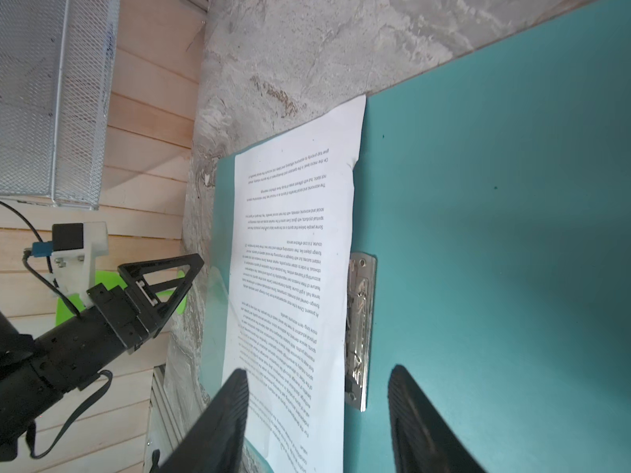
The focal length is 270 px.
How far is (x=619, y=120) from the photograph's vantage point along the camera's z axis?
0.103 meters

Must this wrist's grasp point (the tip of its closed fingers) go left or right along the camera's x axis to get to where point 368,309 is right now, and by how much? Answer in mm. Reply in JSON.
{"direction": "right", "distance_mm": 38}

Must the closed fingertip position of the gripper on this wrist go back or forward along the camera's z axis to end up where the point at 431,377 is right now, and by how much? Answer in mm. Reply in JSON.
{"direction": "forward", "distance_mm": 54}

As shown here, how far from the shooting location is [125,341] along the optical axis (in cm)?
24.2

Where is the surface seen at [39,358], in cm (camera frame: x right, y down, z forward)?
(-23.8, 9.8, 22.6)

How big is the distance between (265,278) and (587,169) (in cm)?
24.6

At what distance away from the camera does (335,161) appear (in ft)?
0.698

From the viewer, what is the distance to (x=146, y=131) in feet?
1.661

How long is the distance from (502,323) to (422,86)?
13.2 cm

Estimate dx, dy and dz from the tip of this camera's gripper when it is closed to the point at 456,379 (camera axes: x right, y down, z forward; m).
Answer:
(0.075, 0.021, 0.044)

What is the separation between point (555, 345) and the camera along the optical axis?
0.113 meters

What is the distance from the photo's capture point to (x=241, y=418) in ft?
0.283

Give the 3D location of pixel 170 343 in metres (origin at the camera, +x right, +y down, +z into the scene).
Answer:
(-0.279, 0.193, 0.512)

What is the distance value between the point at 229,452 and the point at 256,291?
0.721 feet

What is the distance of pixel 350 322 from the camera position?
0.629 ft

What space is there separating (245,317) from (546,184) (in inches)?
11.26

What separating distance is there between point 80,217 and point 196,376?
1.114 feet

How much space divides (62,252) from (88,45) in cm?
28.3

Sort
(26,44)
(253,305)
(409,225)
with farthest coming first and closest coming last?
(26,44) > (253,305) > (409,225)

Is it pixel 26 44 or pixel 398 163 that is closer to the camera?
pixel 398 163

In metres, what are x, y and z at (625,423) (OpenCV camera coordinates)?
(0.113, 0.063, 0.099)

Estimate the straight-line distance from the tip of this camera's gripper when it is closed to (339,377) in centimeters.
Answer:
11.4

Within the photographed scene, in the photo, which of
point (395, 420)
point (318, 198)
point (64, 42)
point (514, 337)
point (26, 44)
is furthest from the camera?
point (26, 44)

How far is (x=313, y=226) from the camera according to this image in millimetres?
229

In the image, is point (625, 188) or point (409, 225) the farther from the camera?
point (409, 225)

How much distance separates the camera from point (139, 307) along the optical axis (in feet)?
0.809

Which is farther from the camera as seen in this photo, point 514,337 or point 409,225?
point 409,225
